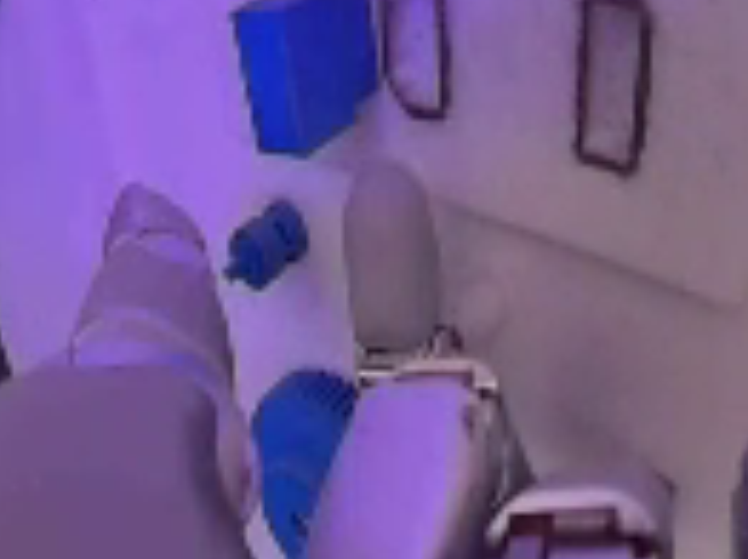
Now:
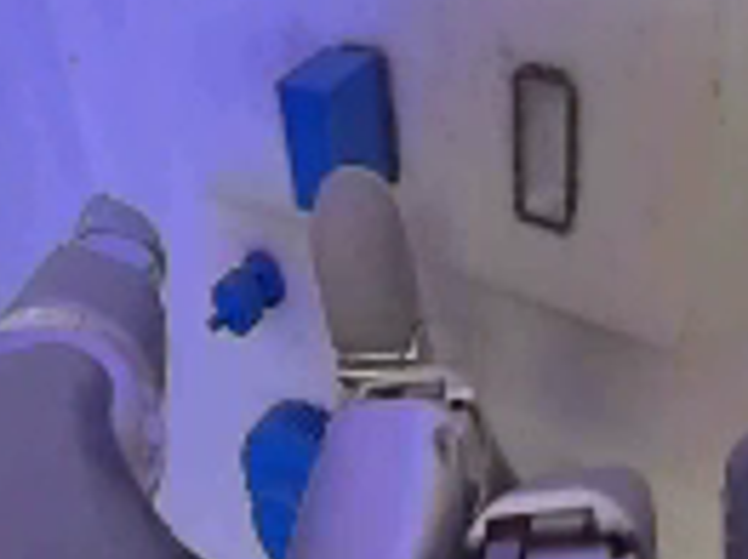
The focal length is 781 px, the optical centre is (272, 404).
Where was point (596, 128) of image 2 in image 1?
[670, 59]
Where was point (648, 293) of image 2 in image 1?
[715, 245]
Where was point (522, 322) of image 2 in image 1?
[572, 279]
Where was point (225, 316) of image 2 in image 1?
[242, 267]
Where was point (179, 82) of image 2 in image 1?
[211, 11]
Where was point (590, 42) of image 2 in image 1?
out of view
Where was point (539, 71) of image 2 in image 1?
out of view
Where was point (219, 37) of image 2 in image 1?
out of view
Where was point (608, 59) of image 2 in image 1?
out of view
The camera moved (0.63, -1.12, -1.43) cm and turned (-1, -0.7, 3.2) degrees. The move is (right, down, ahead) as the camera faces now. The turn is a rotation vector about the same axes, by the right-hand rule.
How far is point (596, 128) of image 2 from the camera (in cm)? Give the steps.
Match in image 1: (670, 59)
Lens distortion: too large to triangulate
Estimated depth ≈ 11.9 cm
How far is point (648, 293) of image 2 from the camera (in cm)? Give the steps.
Match in image 1: (715, 245)
Lens distortion: too large to triangulate
Estimated depth ≈ 12.7 cm
